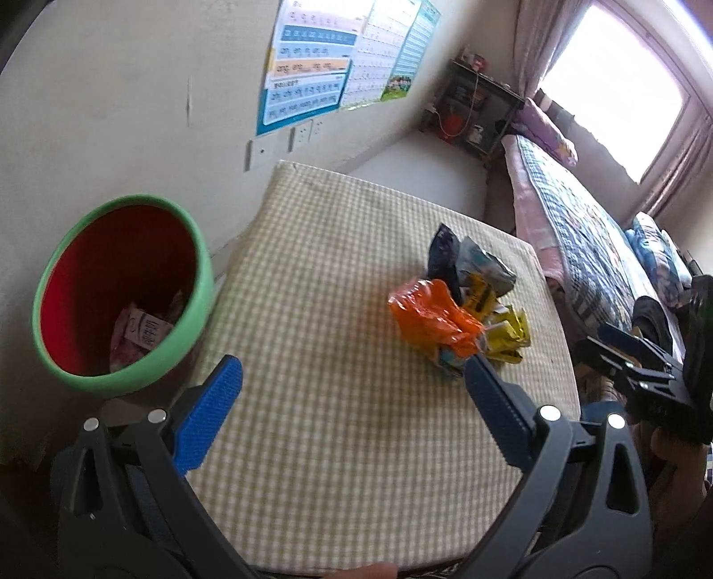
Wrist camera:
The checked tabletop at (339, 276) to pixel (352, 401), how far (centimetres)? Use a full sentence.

The checked tabletop at (339, 276) and pixel (352, 401) sit about 14.3 centimetres from each other.

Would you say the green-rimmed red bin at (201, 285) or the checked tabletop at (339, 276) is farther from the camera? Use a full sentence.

From the camera's viewpoint, the farther of the green-rimmed red bin at (201, 285) and the checked tabletop at (339, 276) is the checked tabletop.

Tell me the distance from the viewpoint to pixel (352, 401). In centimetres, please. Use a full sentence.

Pixel (352, 401) lies at roughly 23.8 centimetres from the camera.

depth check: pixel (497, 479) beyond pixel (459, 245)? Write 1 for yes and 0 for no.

0

